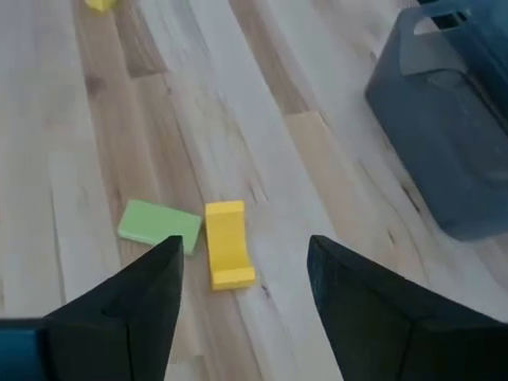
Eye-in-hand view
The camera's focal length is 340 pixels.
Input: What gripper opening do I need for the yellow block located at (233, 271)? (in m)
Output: 0.027 m, roughly.
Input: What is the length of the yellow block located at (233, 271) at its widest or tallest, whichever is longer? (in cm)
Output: I'd say 6.3 cm.
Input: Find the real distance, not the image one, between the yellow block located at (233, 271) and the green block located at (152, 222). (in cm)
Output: That's roughly 7.5 cm.
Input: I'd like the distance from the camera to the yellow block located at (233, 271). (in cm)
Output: Around 23.9 cm.
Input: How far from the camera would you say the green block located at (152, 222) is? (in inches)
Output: About 10.5 in.
